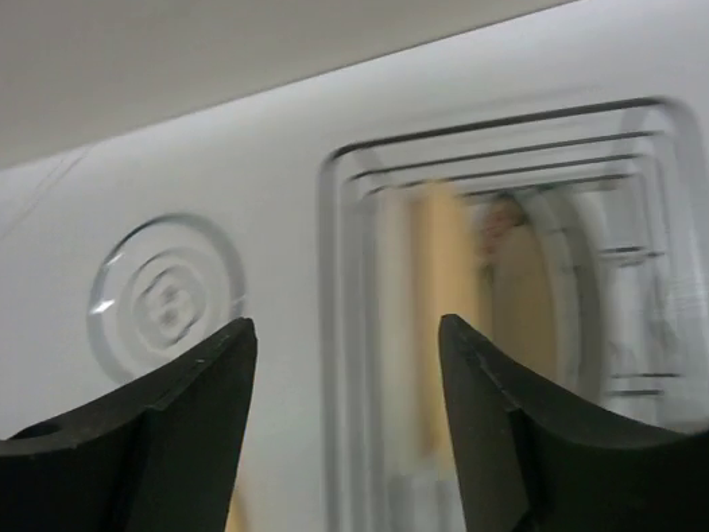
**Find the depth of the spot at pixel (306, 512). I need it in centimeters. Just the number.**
47

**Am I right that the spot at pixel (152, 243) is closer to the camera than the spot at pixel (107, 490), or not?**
No

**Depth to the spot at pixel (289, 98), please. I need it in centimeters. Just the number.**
56

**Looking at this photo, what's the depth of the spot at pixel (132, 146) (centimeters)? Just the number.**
61

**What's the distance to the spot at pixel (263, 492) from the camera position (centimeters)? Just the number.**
49

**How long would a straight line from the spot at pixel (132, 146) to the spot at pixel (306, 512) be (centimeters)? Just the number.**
44

